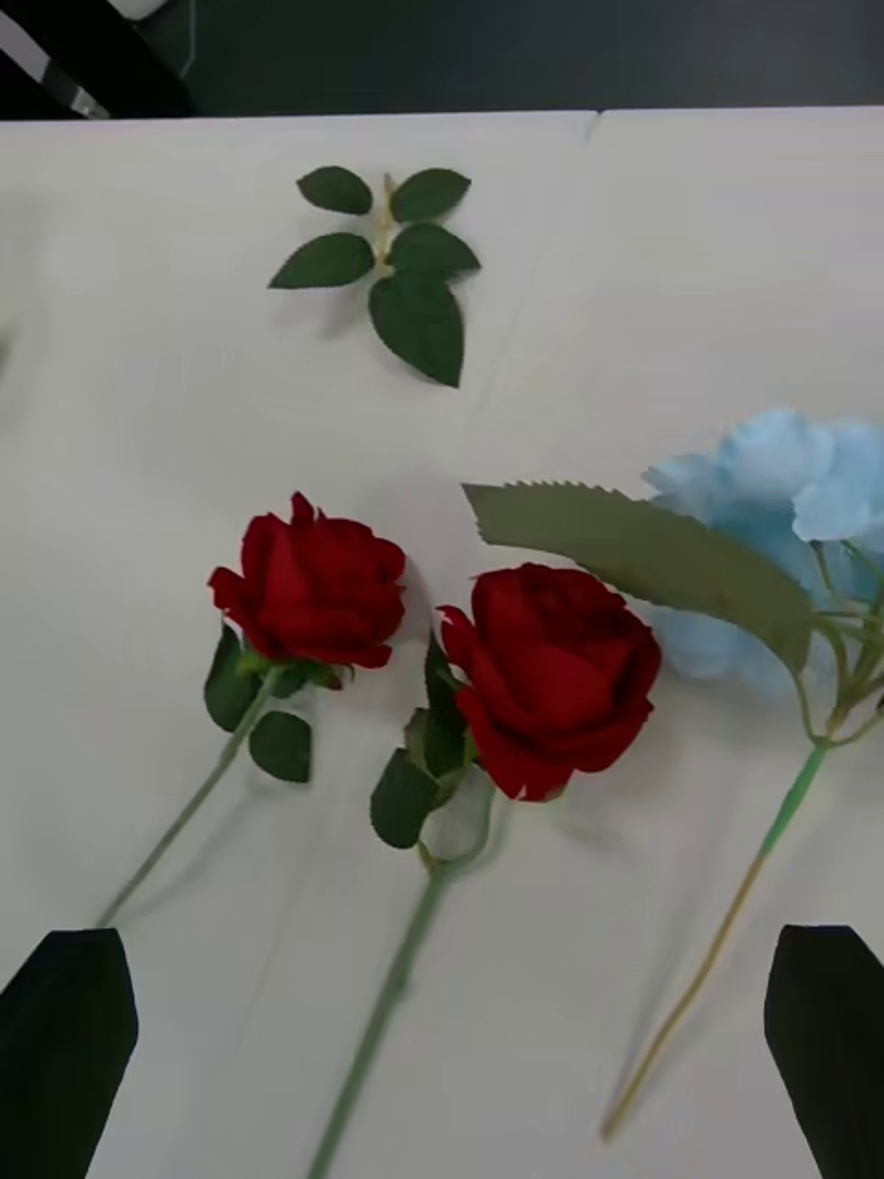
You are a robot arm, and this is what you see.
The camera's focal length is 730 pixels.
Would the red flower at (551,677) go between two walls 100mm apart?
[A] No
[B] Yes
[B] Yes

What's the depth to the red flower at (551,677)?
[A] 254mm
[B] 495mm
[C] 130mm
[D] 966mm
[A] 254mm

